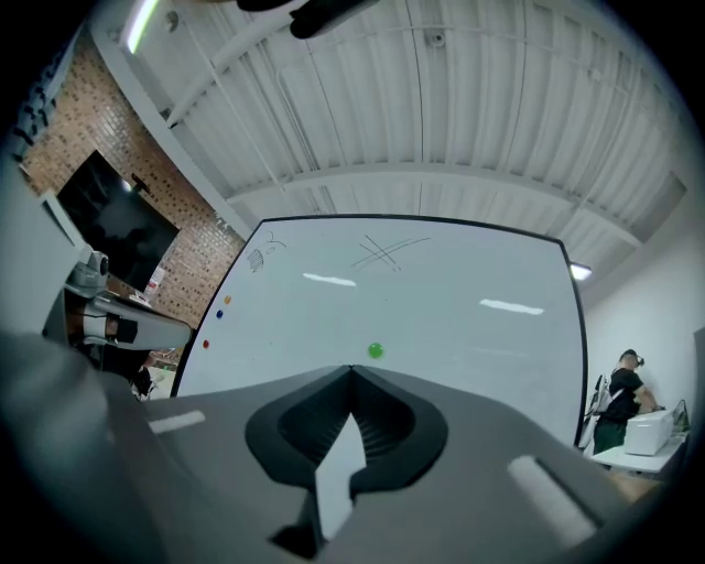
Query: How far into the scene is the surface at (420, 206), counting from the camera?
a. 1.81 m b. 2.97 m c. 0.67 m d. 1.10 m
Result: a
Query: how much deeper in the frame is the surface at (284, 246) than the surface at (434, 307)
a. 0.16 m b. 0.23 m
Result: b
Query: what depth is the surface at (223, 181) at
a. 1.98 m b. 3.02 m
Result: a
